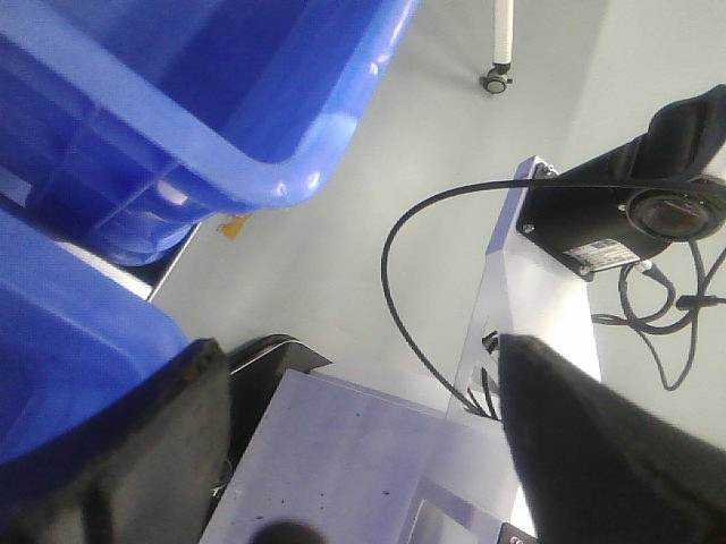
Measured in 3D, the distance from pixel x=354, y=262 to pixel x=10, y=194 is 107.8 cm.
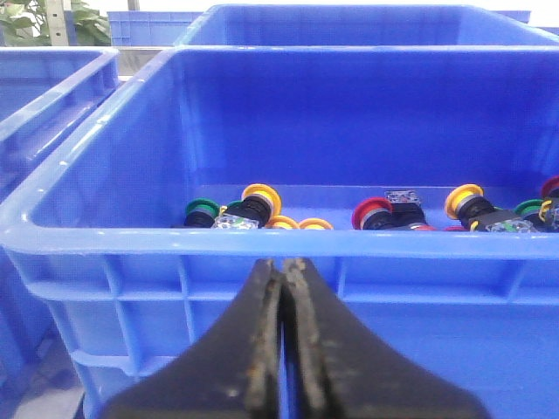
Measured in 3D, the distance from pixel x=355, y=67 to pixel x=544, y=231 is 22.7 cm.
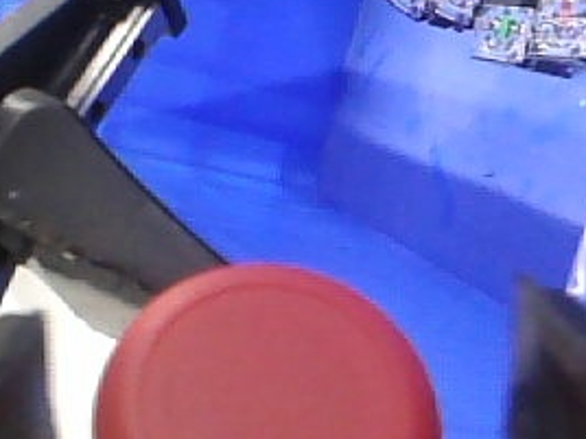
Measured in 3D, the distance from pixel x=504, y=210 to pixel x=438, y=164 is 5.3 cm.
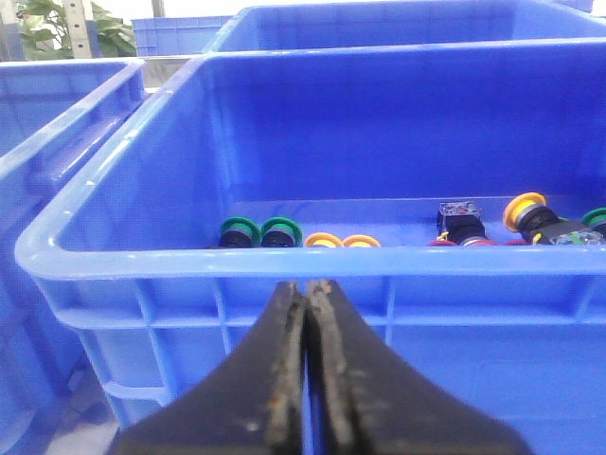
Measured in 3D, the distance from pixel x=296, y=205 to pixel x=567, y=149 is 27.5 cm.
